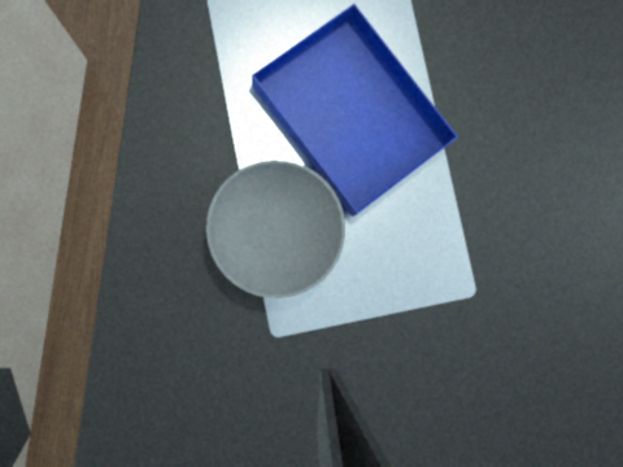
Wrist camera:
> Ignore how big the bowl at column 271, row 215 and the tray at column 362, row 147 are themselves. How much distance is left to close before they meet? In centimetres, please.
~1.0 cm
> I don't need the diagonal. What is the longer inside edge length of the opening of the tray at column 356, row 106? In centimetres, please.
~16.7 cm
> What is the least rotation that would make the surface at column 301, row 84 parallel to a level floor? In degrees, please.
~0 deg
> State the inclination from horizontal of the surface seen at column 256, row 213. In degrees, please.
~0 deg
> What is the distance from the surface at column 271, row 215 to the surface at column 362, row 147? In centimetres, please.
~11.8 cm
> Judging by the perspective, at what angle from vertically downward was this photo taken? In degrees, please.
~10 deg
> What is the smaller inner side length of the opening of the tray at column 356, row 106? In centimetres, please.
~12.6 cm
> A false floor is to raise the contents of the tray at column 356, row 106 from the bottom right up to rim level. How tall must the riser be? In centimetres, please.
~2.2 cm
